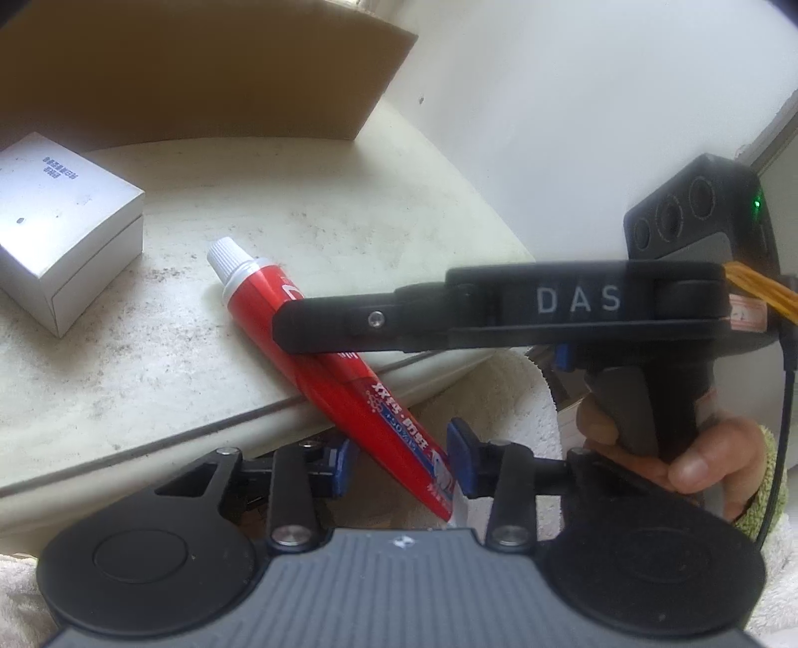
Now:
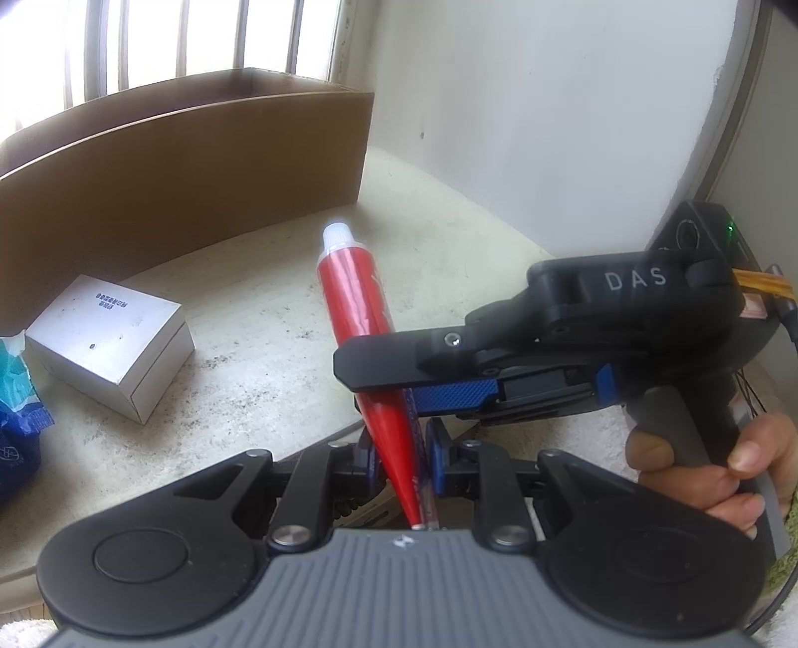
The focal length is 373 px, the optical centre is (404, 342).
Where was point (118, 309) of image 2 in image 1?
[65, 180]
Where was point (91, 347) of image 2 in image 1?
[18, 221]
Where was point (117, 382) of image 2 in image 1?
[40, 275]
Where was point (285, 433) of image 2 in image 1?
[237, 384]
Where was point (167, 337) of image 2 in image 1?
[115, 229]
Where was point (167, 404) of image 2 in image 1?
[94, 317]
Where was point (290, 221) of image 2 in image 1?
[281, 139]
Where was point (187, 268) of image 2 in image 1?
[155, 157]
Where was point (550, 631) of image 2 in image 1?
on the gripper
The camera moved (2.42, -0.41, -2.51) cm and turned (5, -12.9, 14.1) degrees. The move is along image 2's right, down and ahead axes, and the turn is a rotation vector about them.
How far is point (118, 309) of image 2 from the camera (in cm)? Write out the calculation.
Match in image 1: (65, 180)
Lens distortion: too large to triangulate
Depth by eye ≈ 11.7 cm
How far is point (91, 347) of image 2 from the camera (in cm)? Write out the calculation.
Match in image 1: (18, 221)
Lens distortion: too large to triangulate
Depth by eye ≈ 10.2 cm
